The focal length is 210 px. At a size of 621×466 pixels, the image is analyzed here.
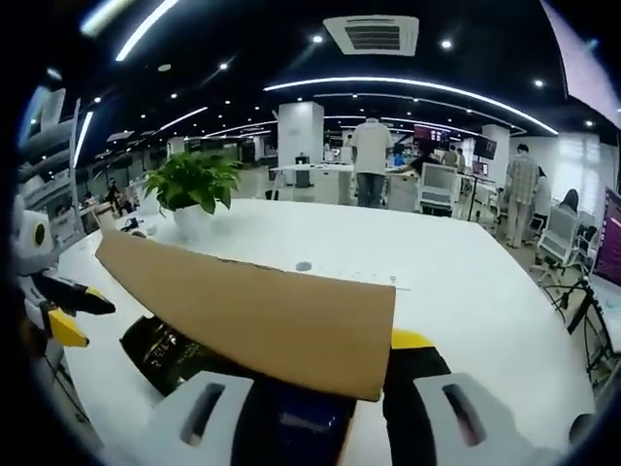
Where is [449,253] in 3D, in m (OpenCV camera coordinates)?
(0.382, 0.052, 0.554)

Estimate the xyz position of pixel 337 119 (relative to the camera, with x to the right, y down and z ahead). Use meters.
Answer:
(0.319, -3.664, 5.649)

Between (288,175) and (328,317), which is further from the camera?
(288,175)

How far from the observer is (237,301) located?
0.078 meters

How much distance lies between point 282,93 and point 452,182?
14.598ft

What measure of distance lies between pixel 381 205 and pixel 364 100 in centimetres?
360.5

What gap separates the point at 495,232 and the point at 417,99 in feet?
12.302

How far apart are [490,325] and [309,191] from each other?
4.620 metres

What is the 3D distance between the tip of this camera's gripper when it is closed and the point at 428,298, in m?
0.328

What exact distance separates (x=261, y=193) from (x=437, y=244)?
4.456m

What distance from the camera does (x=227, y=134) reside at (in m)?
5.514

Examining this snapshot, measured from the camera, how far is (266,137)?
561.6 cm

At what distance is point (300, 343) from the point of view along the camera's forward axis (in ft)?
0.206

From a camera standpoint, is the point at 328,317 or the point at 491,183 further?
the point at 491,183

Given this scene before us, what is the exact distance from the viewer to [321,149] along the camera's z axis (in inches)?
220.45

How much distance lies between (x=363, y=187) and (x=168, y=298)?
9.117 ft

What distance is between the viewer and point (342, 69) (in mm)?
2966

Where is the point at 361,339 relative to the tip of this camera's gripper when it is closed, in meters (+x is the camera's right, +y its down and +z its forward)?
(0.000, -0.021, -0.065)

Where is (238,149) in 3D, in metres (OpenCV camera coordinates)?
(-2.852, -2.798, 5.705)

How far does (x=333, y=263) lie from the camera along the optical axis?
51.0 cm

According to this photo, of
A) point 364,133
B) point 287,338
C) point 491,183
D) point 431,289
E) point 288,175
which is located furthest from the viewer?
point 288,175

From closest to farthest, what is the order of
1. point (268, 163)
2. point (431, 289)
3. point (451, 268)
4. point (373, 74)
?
point (431, 289), point (451, 268), point (373, 74), point (268, 163)

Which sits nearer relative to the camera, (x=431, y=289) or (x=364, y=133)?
(x=431, y=289)

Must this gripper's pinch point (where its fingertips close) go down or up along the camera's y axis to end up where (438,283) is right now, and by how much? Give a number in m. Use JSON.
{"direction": "down", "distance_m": 0.055}

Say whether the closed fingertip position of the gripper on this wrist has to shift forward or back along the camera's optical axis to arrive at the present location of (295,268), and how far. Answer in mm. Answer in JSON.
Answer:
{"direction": "forward", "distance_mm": 358}

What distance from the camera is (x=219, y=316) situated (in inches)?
2.83

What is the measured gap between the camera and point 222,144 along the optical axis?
5521 mm
